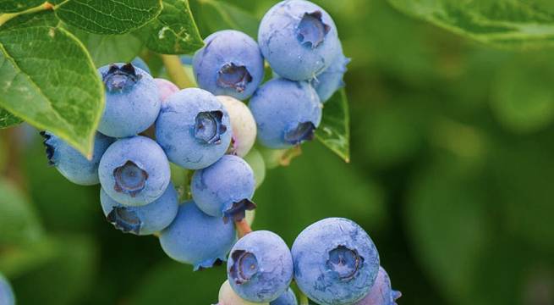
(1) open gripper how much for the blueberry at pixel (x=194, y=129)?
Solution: 1.5 centimetres.
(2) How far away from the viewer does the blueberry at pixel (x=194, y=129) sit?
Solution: 22.8 centimetres.
